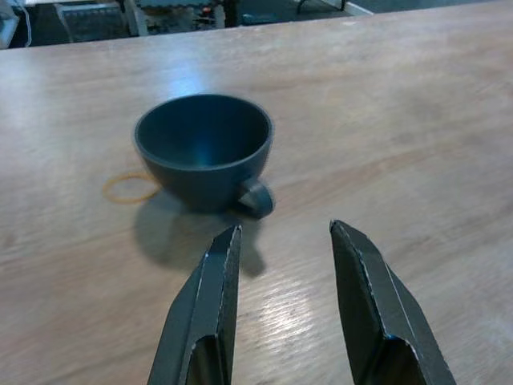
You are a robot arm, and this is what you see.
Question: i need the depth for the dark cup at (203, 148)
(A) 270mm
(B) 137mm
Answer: A

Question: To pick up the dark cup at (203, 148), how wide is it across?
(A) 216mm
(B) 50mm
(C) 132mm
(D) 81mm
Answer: D

